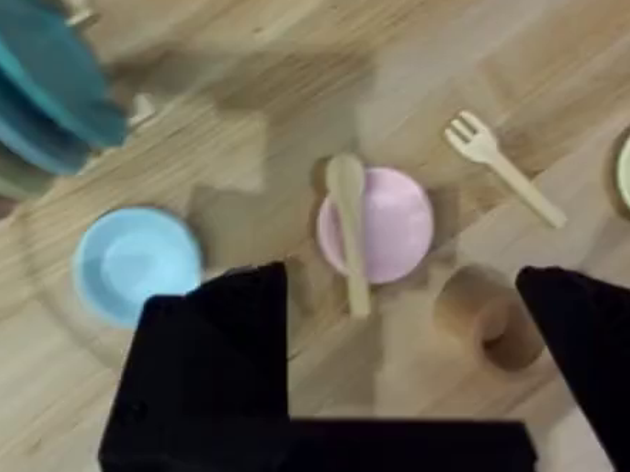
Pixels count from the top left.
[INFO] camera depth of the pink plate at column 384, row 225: 36 centimetres.
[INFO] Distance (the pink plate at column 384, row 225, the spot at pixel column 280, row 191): 8 centimetres.
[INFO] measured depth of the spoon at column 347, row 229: 34 centimetres.
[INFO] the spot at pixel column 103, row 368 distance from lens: 34 centimetres.
